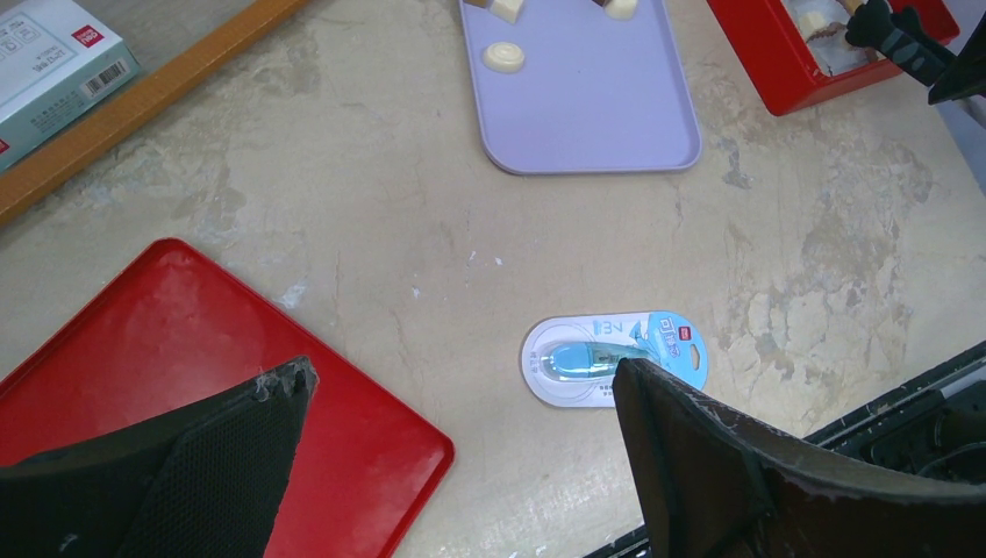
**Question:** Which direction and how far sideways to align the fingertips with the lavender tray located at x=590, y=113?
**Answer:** 3.6 inches right

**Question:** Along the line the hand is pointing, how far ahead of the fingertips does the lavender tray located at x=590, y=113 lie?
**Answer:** Approximately 13.6 inches

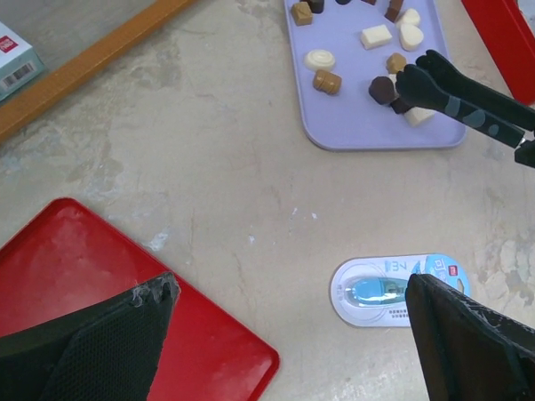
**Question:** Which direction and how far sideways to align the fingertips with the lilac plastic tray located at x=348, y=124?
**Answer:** 1.7 inches right

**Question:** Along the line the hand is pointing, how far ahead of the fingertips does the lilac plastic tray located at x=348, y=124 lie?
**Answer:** Approximately 11.8 inches

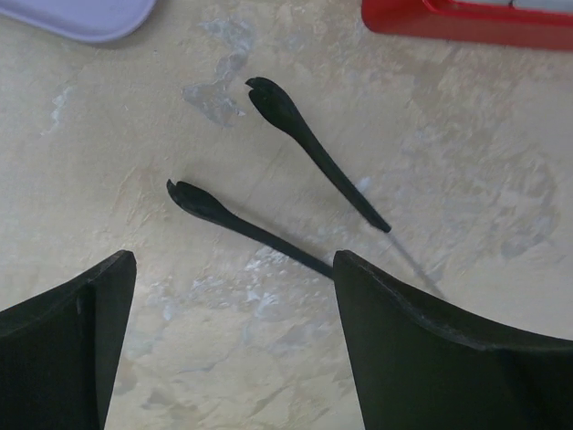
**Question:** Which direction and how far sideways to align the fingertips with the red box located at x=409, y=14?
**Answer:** 3.4 inches right

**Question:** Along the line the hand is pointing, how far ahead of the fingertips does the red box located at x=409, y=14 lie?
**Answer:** Approximately 4.8 inches

